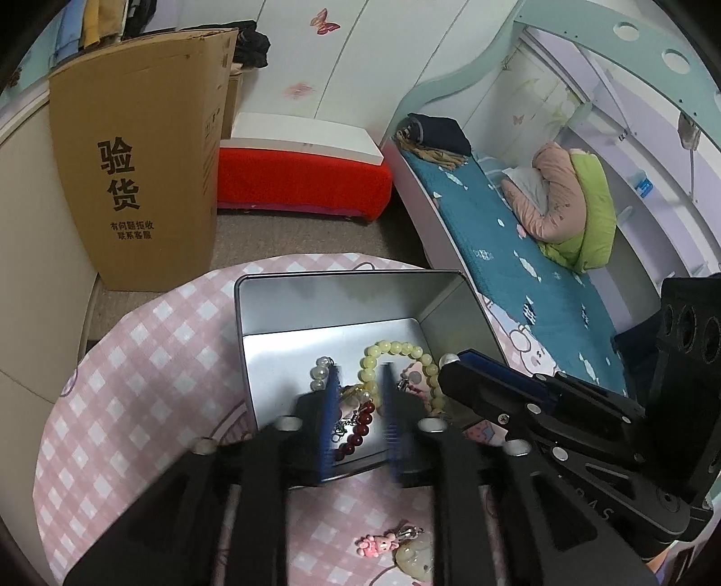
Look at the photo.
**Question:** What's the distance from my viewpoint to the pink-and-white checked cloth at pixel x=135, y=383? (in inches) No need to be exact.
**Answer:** 5 in.

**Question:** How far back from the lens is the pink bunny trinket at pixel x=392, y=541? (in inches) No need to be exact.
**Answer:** 5 in.

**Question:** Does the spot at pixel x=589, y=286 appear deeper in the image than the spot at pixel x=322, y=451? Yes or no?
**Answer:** Yes.

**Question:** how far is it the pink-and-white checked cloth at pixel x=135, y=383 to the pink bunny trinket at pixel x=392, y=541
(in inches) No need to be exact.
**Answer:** 7 in.

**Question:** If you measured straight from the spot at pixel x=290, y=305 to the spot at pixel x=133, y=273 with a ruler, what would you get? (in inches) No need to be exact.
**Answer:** 37 in.

